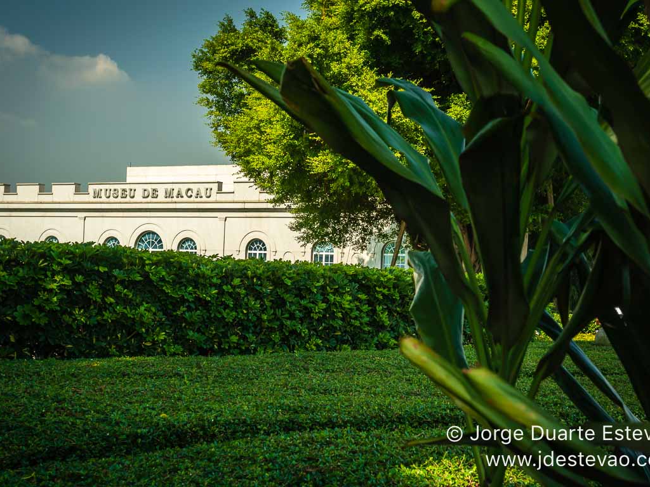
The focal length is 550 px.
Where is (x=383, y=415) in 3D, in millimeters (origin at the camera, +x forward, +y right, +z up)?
(3830, 410, -1204)

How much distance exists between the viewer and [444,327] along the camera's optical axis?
1.51 meters

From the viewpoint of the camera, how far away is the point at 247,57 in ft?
65.6

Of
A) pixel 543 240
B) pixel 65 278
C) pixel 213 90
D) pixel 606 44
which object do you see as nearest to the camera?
pixel 606 44

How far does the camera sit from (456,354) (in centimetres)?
149

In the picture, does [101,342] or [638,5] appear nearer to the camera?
[638,5]

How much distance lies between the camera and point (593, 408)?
1.55 metres

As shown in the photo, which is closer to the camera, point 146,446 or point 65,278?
point 146,446

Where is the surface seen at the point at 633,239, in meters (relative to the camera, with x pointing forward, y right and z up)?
(1.03, 0.58, 0.01)

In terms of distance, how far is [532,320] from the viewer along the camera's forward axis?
1.37 metres

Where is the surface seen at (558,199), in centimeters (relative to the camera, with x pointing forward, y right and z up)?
(141, 60, 11)

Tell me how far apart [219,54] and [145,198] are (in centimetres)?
1120

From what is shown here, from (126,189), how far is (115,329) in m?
24.4

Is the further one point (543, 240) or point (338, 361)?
point (338, 361)

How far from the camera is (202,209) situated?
27.5m

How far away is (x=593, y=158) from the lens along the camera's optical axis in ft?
3.10

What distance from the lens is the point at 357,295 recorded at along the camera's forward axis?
8234 millimetres

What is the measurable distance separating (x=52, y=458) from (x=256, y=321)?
4.41 metres

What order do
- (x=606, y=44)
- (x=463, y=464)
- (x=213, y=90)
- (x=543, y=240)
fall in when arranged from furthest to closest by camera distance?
(x=213, y=90)
(x=463, y=464)
(x=543, y=240)
(x=606, y=44)

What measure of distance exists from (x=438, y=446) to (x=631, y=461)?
2.08 metres

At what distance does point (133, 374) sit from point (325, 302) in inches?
133

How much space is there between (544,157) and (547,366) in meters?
0.50

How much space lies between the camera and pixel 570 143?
983 mm
